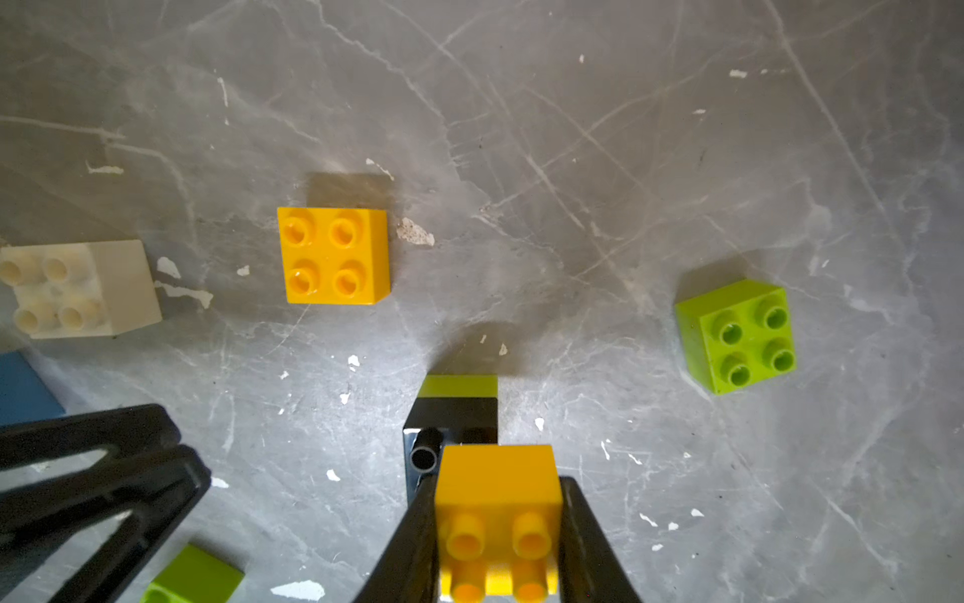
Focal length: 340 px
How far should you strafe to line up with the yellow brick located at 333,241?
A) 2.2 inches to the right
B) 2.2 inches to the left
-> B)
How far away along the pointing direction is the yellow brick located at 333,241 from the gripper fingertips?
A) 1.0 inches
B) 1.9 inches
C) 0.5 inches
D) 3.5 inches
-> B)
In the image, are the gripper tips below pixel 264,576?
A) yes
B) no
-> B)
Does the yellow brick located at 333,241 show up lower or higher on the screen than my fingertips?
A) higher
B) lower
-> A)
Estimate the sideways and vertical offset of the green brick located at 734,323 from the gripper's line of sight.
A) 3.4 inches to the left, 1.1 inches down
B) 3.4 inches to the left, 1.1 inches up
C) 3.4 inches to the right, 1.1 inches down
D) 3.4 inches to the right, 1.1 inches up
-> D)
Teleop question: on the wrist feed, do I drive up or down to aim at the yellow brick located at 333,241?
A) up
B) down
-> A)
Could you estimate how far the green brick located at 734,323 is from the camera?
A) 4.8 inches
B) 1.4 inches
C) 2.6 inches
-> A)
